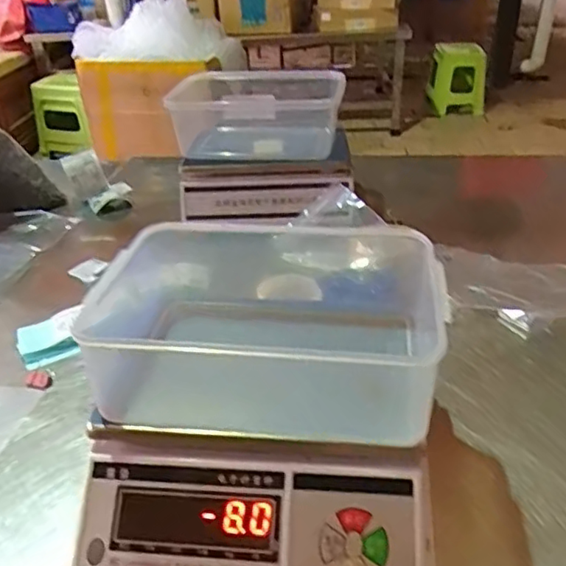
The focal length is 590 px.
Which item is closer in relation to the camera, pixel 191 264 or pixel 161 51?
pixel 191 264

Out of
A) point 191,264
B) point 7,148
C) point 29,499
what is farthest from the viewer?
point 7,148

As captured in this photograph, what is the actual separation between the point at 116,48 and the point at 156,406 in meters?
2.070

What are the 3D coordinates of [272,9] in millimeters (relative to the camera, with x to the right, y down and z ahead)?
(-47, -1213, 2617)

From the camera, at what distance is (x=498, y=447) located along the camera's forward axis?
56.7 cm

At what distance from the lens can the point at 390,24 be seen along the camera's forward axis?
268.9 centimetres

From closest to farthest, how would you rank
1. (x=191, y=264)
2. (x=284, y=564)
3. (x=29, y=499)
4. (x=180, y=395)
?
(x=284, y=564), (x=180, y=395), (x=29, y=499), (x=191, y=264)

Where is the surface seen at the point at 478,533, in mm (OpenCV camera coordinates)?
(162, 207, 492)

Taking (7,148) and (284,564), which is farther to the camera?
(7,148)

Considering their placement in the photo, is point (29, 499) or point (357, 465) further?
point (29, 499)

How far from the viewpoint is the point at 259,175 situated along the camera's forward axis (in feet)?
3.130

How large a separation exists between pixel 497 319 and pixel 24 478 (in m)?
0.565

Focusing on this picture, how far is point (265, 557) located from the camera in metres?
0.430

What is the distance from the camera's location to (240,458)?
451 millimetres

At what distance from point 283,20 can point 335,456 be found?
2547mm

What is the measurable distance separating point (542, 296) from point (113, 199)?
0.732m

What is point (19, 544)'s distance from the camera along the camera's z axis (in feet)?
1.648

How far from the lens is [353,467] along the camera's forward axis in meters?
0.442

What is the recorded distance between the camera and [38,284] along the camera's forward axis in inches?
34.45

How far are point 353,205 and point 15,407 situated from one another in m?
0.530

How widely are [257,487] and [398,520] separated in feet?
0.346

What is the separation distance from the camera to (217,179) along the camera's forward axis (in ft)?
3.113

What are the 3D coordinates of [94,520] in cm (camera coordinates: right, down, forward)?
(-14.3, 18.1, 45.0)
